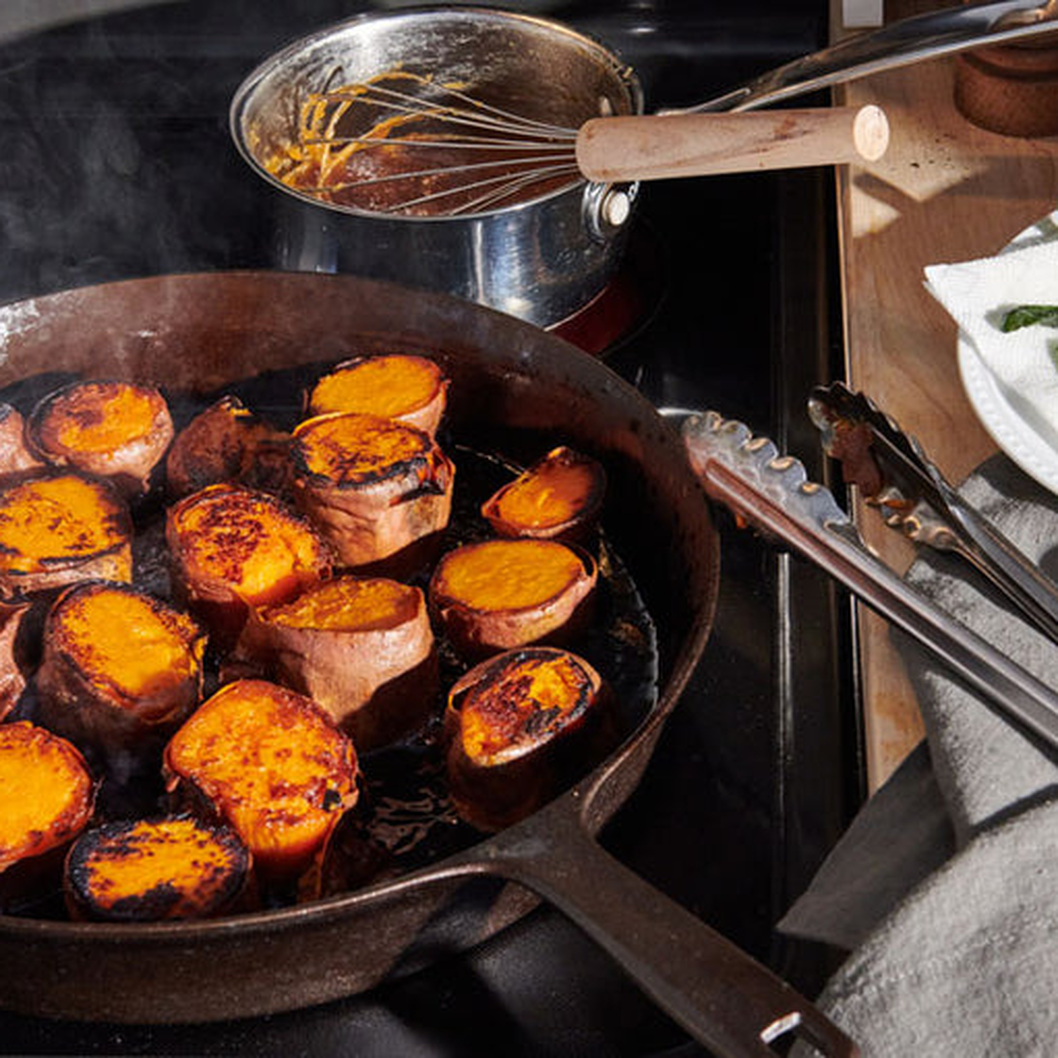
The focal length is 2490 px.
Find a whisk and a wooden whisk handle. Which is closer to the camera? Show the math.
Whisk: pixel (529, 152), depth ≈ 101.8 cm
Wooden whisk handle: pixel (725, 143), depth ≈ 86.0 cm
Comparison: 86.0 < 101.8
Closer to the camera: wooden whisk handle
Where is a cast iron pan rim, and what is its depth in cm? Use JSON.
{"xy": [214, 924], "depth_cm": 65.6}
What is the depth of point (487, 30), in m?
0.985
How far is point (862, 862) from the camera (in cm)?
73.1
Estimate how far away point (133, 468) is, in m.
0.842
